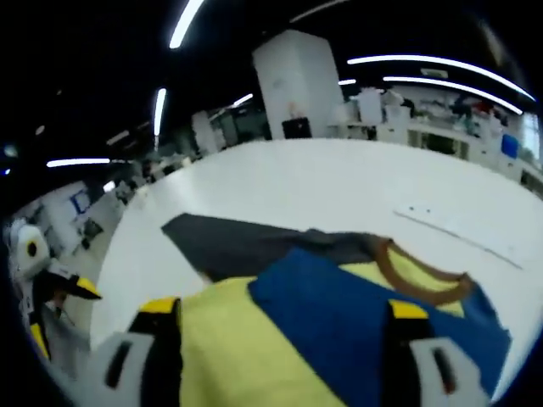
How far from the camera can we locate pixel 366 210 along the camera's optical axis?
0.279m

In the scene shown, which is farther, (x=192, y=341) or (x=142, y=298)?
(x=142, y=298)

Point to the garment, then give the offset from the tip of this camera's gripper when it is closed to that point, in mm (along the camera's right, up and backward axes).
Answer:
[339,322], offset (42, -38, -5)

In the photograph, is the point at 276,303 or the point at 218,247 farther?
the point at 218,247

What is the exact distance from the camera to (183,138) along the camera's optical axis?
13.915ft

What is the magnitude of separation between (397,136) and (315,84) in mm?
1462

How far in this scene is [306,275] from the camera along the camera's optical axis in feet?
0.615

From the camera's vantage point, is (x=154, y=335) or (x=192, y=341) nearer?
(x=154, y=335)

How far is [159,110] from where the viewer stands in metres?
3.383

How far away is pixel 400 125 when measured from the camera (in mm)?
1495

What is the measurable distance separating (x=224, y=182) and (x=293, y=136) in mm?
2168

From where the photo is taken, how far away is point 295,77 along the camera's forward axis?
199.5 cm

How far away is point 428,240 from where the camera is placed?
0.609ft

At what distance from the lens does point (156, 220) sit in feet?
1.459

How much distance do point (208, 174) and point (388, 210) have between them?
2.473ft

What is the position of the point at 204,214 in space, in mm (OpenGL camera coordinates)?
(-176, 7, -394)

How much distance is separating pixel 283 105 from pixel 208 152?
10.686 ft

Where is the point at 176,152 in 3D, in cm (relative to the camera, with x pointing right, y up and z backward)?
(-296.2, 190.0, -425.9)
